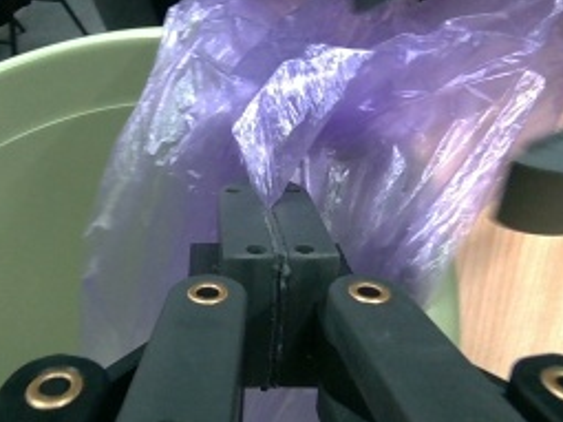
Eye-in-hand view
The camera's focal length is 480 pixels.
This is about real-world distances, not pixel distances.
- What is the direct line distance between the spot at <546, 343> and the spot at <34, 213>?
- around 29.1 centimetres
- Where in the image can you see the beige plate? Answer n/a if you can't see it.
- n/a
- Depth comparison between the bag seen at <394, 113> and the spot at <164, 1>: which is farther? Answer n/a if you can't see it.
- the spot at <164, 1>
